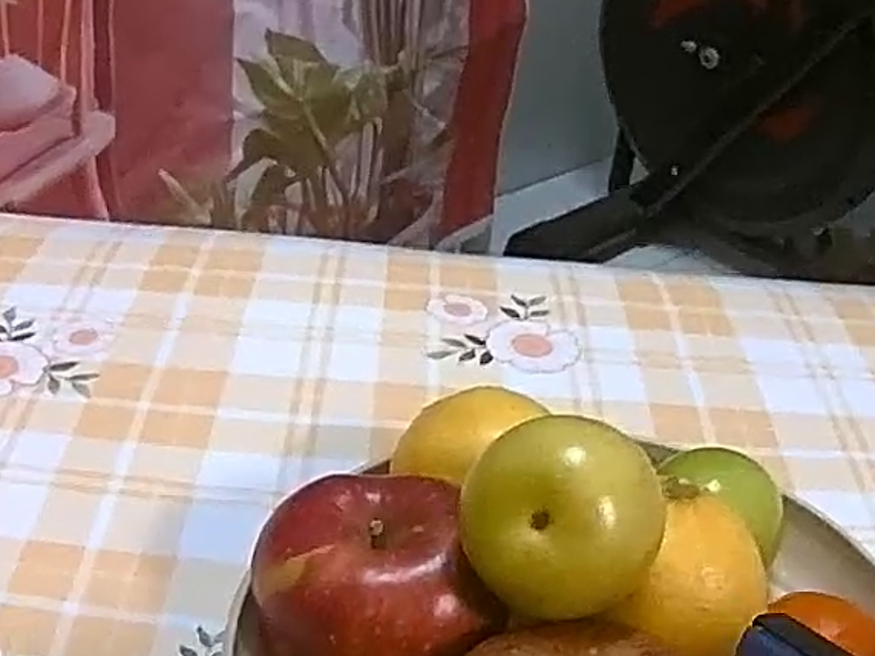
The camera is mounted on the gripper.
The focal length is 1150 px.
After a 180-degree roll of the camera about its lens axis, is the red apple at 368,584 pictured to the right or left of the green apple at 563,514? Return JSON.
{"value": "right"}
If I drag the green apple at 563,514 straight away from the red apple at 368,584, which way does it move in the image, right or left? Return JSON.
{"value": "right"}
